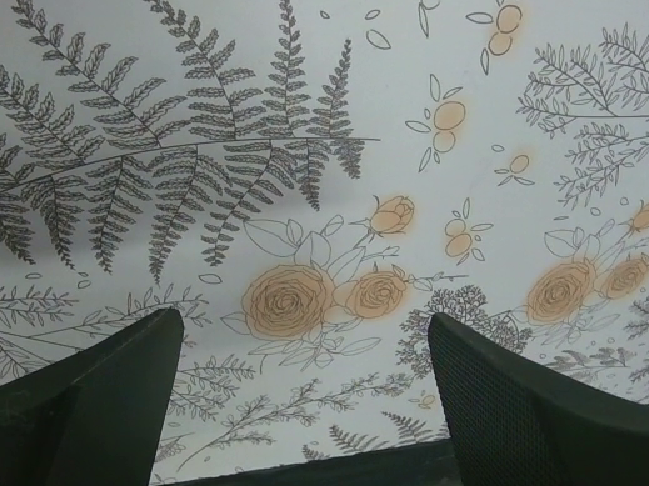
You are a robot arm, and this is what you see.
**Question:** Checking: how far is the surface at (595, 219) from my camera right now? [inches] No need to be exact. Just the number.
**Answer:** 9

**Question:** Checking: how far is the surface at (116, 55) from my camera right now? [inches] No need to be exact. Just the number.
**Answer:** 6

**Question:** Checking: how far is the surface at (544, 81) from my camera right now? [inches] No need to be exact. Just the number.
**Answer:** 7

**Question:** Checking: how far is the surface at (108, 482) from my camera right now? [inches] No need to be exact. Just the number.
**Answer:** 4

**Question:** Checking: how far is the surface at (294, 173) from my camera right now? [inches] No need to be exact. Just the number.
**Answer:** 7

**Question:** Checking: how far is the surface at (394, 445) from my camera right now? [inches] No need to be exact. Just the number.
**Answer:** 11

